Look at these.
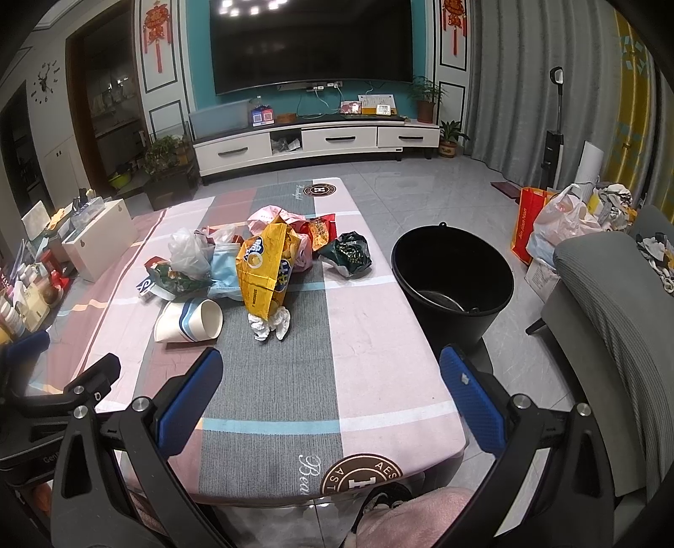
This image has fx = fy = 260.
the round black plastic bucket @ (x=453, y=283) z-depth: 521 millimeters.
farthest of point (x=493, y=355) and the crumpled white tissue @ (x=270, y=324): Point (x=493, y=355).
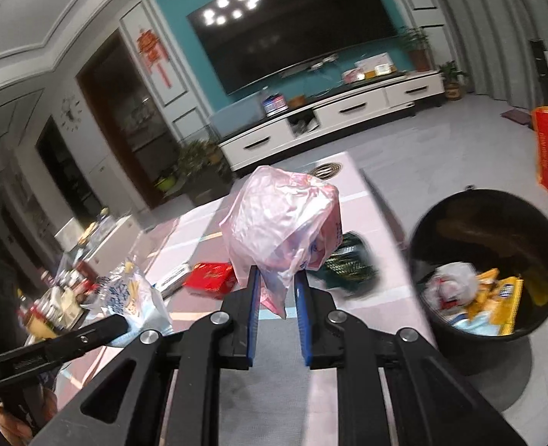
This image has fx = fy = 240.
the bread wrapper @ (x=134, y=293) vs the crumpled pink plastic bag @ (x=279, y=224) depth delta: 48 millimeters.
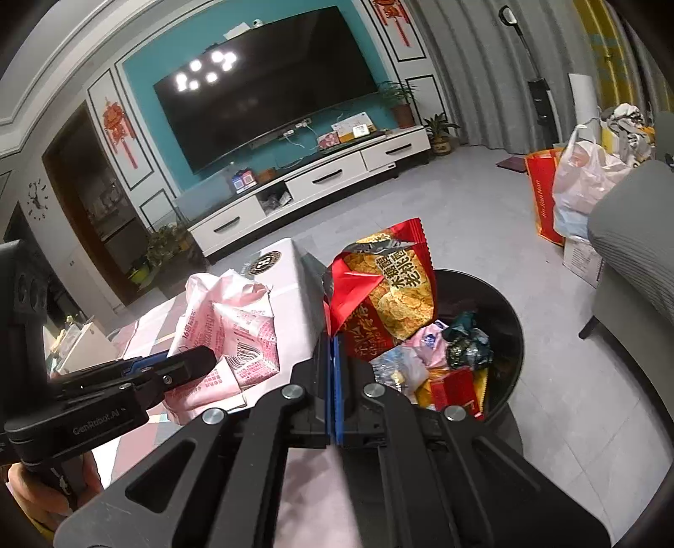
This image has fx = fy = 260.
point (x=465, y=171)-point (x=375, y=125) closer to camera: Point (x=465, y=171).
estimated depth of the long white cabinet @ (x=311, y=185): 1834 millimeters.
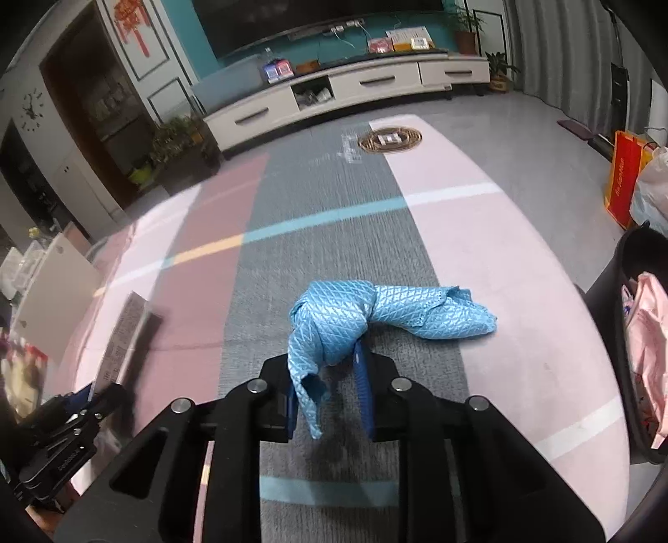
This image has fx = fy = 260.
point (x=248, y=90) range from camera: 1296 millimeters.
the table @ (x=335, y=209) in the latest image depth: 226 millimeters.
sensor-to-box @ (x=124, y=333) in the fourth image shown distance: 158 millimeters.
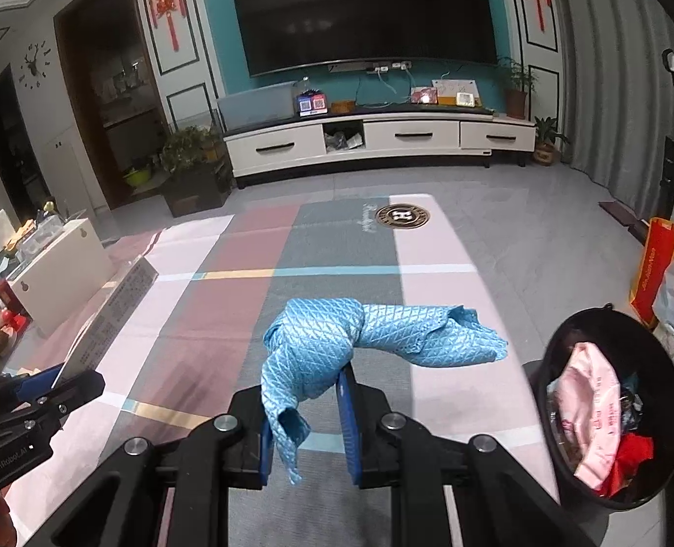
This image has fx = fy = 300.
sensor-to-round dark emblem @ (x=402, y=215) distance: 451 millimeters.
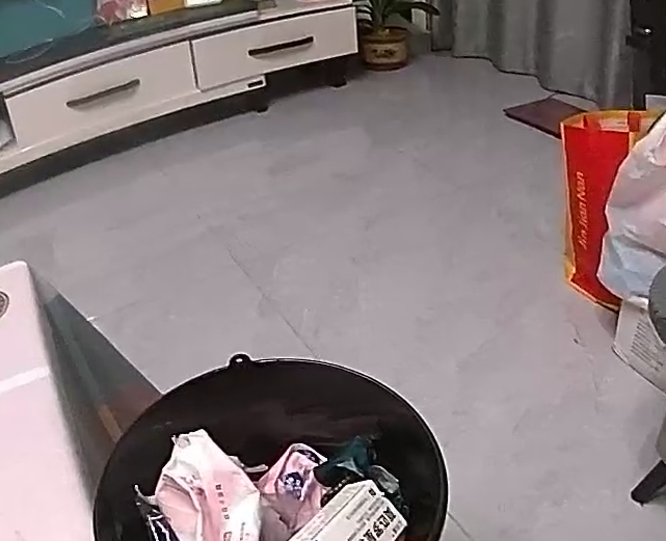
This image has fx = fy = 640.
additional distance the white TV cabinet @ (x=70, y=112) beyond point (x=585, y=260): 668 millimeters.
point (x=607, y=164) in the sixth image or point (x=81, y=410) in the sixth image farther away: Point (x=607, y=164) in the sixth image.
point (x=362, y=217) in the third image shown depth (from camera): 1567 millimeters.
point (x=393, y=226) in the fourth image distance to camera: 194 millimeters.
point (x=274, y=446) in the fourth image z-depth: 118 millimeters.
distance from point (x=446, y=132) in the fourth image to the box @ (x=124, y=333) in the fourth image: 1434 millimeters.
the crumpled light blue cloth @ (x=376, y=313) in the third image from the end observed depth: 115 millimeters.
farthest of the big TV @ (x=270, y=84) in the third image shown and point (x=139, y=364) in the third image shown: The big TV @ (x=270, y=84) in the third image shown.
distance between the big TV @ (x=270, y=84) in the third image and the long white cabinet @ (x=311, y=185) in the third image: 927 millimeters.
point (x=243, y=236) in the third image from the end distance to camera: 240 millimeters.
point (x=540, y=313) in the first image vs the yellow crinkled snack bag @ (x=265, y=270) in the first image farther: Point (x=540, y=313) in the first image.
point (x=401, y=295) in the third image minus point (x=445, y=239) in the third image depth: -954 millimeters.
